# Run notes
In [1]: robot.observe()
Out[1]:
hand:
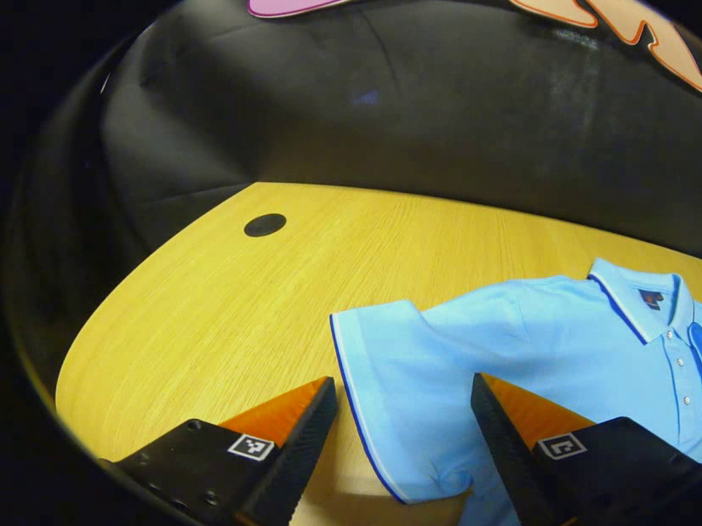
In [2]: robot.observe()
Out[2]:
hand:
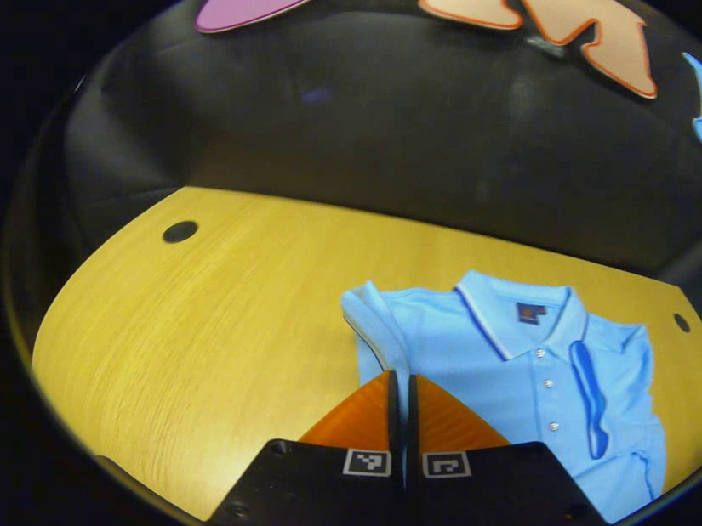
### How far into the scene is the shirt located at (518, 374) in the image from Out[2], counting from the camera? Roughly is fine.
About 17 cm

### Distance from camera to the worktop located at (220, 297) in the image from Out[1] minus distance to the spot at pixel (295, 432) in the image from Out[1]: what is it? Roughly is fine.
About 12 cm

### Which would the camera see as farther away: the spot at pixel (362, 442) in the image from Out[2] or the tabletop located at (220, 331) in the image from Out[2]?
The tabletop located at (220, 331) in the image from Out[2]

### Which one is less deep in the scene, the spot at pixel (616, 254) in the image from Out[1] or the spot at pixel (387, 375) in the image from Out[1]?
The spot at pixel (387, 375) in the image from Out[1]

